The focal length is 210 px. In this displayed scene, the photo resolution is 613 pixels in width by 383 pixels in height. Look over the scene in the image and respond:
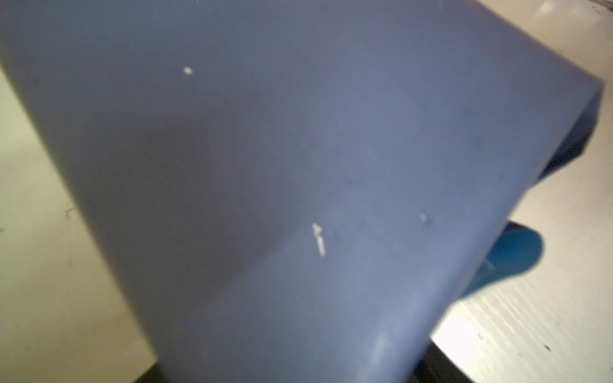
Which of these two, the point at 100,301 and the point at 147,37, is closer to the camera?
the point at 147,37

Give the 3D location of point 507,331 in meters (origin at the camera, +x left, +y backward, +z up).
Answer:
(-0.104, -0.111, -0.068)

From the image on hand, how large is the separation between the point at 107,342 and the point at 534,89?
0.598ft

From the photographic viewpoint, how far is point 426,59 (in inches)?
2.36

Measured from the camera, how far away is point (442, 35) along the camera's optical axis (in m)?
0.065

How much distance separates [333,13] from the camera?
6.3cm

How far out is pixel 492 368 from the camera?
0.342 feet

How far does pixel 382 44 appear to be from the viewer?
0.060m

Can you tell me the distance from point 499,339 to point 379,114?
133mm

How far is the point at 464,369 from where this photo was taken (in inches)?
4.07

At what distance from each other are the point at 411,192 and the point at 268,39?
2.03 inches

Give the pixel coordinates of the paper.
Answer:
(298,166)

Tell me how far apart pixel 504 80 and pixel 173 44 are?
91 millimetres

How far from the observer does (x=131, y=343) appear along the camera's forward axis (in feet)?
0.314

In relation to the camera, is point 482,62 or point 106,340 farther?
point 106,340

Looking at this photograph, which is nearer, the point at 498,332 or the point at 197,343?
the point at 197,343

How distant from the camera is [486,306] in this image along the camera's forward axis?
4.50 inches

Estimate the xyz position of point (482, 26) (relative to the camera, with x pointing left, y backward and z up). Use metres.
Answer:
(-0.058, -0.070, 0.051)
